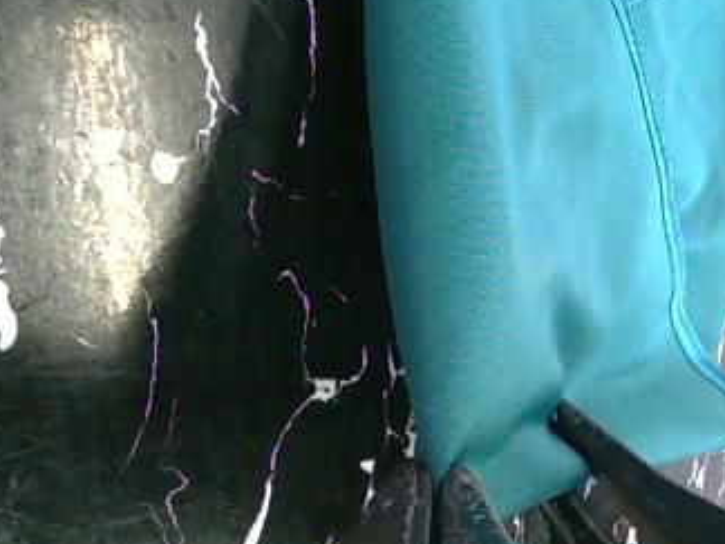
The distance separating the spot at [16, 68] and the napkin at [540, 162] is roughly 0.12 meters.
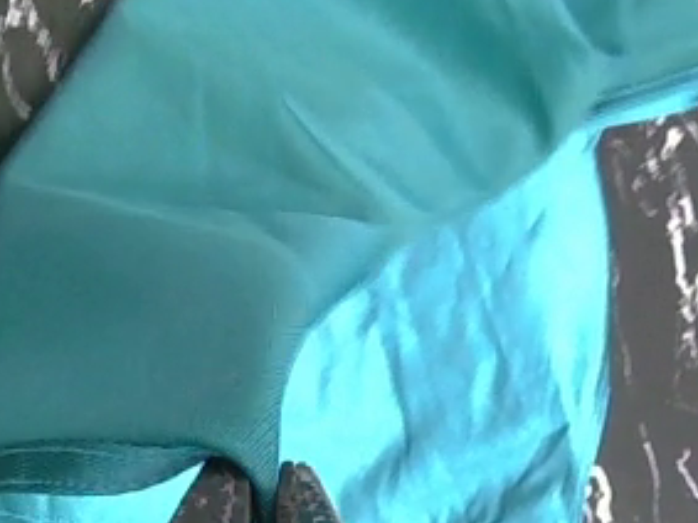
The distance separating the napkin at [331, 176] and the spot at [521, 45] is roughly 0.10 meters.
